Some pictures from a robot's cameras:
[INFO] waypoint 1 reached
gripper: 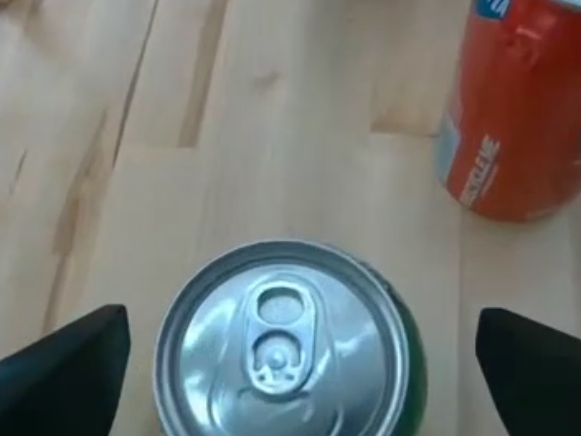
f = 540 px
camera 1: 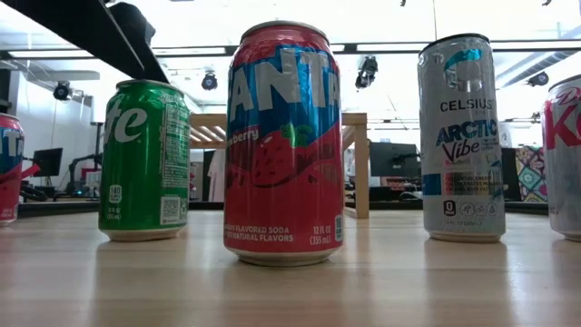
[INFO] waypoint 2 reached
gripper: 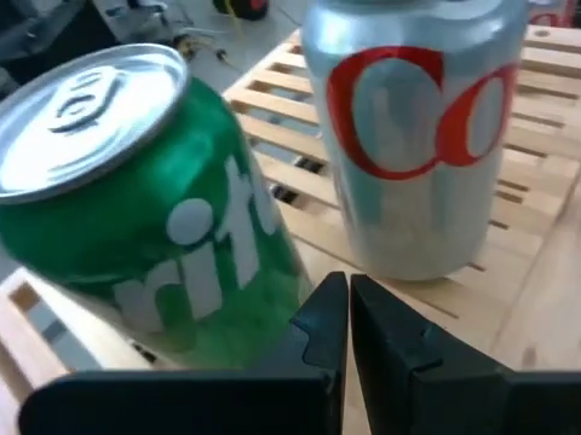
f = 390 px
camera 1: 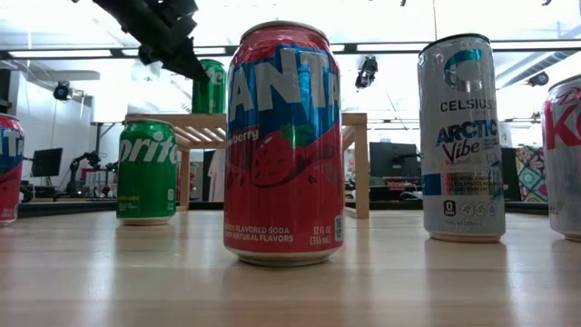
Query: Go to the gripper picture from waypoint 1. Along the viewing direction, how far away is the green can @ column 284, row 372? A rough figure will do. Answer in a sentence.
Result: It's about 0.11 m away.
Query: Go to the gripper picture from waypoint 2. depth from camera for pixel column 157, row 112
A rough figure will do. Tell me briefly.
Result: Estimated at 0.10 m.
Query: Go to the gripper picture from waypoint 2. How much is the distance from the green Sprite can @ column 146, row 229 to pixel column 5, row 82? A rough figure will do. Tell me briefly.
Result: approx 2.92 m
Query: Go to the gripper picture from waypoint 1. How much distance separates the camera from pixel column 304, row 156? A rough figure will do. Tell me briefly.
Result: Roughly 0.27 m from the viewpoint.
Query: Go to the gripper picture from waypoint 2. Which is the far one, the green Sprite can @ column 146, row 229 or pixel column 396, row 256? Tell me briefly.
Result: Probably pixel column 396, row 256.
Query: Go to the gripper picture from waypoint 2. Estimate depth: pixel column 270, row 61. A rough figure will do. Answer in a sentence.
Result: Pixel column 270, row 61 sits about 0.34 m away.
